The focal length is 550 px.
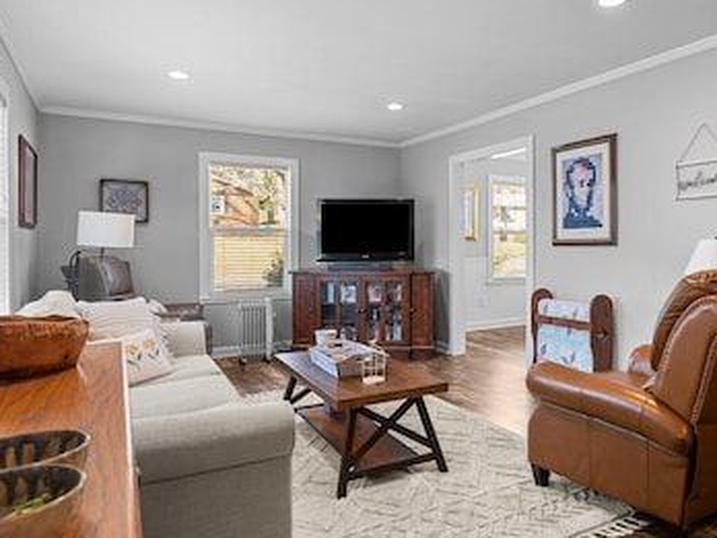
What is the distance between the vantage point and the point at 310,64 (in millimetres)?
3762

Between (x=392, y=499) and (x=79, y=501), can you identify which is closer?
(x=79, y=501)

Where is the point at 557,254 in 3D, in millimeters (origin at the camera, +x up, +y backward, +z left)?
(115, -4211, -1601)

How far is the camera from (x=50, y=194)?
521 cm

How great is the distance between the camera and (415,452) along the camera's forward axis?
2.91 meters

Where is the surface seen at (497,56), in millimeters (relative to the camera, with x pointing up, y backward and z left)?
(1386, -3466, -921)

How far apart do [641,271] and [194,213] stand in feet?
13.6

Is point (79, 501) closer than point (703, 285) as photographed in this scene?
Yes

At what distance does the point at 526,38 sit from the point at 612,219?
1.40 meters

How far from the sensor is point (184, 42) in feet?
11.3

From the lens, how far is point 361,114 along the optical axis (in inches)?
201

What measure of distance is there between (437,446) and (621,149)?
238 cm

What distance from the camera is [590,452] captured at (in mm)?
2216

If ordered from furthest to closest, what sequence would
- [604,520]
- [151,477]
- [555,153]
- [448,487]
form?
[555,153], [448,487], [604,520], [151,477]

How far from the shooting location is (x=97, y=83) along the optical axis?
4.41m

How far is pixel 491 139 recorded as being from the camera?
195 inches

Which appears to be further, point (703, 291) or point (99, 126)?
point (99, 126)

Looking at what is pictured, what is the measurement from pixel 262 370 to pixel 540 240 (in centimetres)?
274

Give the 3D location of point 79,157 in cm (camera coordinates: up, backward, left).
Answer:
(99, -528, 240)

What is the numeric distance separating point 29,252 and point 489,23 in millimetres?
3832

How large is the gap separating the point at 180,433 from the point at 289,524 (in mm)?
495

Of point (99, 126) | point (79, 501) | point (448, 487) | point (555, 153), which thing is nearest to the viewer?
point (79, 501)

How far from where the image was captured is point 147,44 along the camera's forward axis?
352cm
